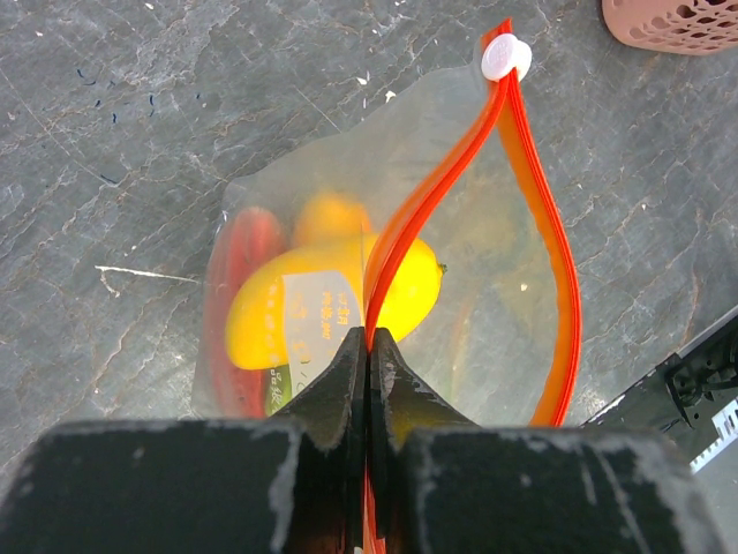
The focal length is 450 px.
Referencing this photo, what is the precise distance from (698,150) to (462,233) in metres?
0.284

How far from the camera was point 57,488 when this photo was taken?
3.0 cm

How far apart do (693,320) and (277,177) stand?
0.442 meters

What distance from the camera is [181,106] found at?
1.049 feet

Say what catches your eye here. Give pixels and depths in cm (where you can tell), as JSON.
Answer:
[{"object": "zipper", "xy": [554, 266]}, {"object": "zip-top bag", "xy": [313, 173], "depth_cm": 34.8}, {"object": "yellow fruit", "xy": [260, 317], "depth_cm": 24.8}]

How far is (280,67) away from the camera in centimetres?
33.8

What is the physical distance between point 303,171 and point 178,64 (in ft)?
0.376

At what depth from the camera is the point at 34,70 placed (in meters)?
0.294

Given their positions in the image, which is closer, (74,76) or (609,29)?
(74,76)

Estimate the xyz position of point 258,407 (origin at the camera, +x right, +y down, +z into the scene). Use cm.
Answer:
(-8.8, 9.8, 33.6)

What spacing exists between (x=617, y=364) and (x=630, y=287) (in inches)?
2.98

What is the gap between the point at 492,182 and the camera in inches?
15.45

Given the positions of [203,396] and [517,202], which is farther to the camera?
[517,202]

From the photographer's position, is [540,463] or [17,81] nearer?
[540,463]

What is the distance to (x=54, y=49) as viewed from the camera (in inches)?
11.67

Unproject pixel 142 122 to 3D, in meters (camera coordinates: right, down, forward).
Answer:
(-0.164, -0.107, 0.313)

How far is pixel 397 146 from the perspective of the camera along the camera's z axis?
36.6 cm

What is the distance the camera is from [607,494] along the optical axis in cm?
3.0
